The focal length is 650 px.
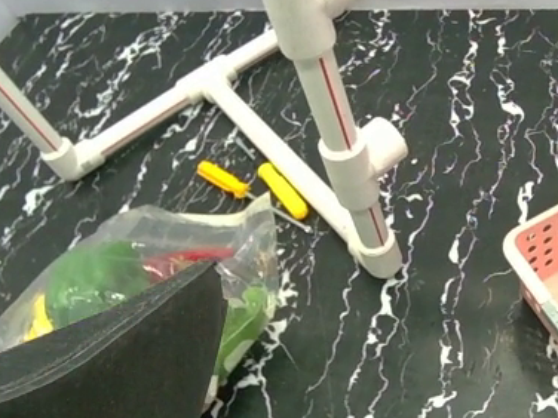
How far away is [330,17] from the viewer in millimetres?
365

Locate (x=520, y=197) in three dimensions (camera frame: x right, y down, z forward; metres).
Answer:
(0.228, -0.010, 0.581)

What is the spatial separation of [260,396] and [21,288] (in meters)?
0.306

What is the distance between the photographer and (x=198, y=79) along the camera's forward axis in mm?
802

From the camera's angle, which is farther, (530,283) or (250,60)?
(250,60)

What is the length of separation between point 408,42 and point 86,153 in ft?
1.297

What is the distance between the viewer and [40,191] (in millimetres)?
807

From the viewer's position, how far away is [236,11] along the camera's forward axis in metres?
0.925

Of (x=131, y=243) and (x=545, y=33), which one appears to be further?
(x=545, y=33)

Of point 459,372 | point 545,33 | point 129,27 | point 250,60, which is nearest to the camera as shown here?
point 459,372

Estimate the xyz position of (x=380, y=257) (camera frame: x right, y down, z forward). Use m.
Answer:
(0.087, 0.041, 0.542)

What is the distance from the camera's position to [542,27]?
0.713 metres

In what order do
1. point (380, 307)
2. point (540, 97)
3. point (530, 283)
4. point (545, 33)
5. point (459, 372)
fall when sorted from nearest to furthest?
point (530, 283), point (459, 372), point (380, 307), point (540, 97), point (545, 33)

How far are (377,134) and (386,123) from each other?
0.041ft

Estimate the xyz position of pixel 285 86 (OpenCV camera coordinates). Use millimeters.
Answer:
(11, -148, 791)

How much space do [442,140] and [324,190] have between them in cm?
13.9

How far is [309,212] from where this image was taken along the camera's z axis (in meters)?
0.655

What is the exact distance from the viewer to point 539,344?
19.30 inches

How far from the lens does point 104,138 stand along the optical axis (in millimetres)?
790

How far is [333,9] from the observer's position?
1.191 feet

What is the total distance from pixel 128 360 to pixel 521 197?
21.17 inches

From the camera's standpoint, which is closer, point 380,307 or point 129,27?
point 380,307

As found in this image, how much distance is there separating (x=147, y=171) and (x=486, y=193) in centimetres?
38.6
